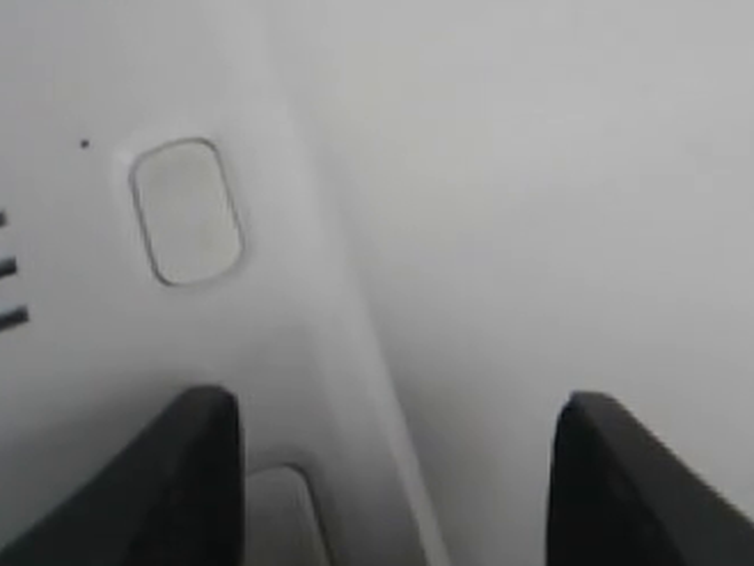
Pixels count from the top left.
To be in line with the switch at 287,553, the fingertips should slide 12 mm left.
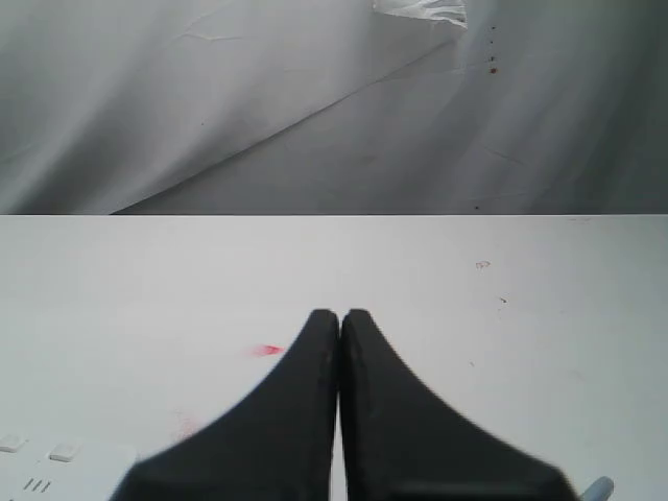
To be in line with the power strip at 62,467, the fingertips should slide 160 mm left.
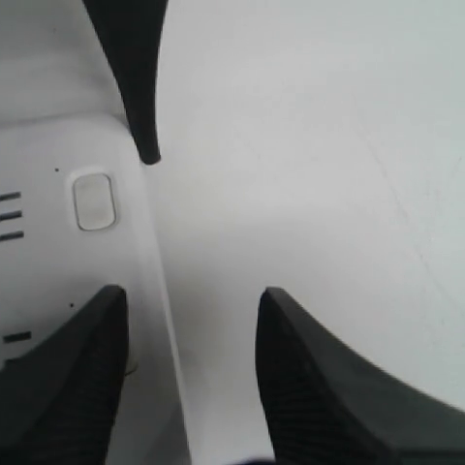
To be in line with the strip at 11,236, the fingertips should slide 51 mm left.
